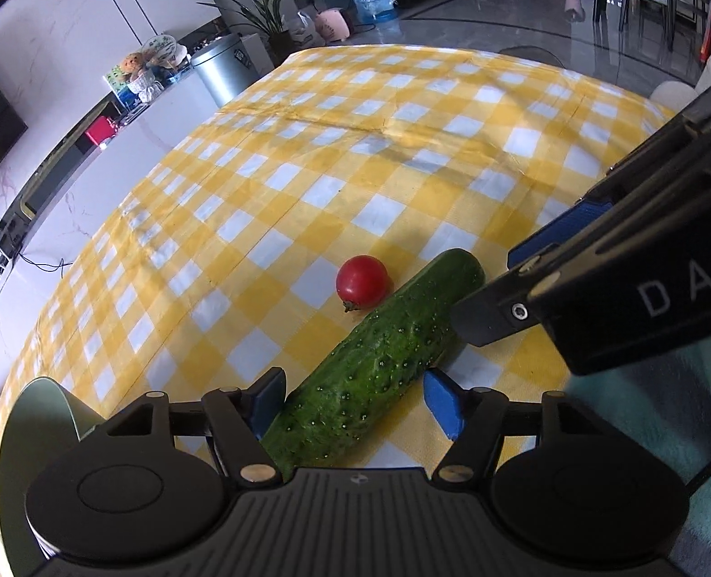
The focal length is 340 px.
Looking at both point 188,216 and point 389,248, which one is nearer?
point 389,248

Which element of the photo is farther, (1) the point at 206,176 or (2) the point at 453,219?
(1) the point at 206,176

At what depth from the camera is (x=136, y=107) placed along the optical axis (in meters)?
1.246

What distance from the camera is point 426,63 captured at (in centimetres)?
34.8

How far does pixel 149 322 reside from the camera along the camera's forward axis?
0.810ft

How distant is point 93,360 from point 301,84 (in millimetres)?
429

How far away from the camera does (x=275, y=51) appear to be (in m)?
1.540

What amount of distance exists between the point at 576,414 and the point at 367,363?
83 millimetres

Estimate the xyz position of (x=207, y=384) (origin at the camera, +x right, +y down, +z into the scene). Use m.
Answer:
(-0.096, 0.062, 0.198)

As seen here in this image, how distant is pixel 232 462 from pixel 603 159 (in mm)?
292

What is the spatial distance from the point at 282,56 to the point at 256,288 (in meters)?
1.942

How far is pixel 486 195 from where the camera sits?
21.0cm

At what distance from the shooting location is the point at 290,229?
0.249 metres

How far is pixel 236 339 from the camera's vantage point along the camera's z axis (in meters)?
0.210

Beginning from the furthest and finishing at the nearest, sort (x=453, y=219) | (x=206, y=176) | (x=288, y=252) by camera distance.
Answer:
(x=206, y=176) > (x=288, y=252) > (x=453, y=219)

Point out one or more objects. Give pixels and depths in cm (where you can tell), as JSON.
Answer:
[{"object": "green bowl", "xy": [40, 408]}, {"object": "tomato", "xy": [362, 280], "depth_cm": 18.2}, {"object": "tablecloth", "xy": [311, 174], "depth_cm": 27.7}, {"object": "cucumber", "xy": [379, 355], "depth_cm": 13.6}]

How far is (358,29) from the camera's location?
1788 mm

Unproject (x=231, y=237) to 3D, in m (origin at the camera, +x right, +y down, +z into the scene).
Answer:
(-0.103, -0.043, 0.266)
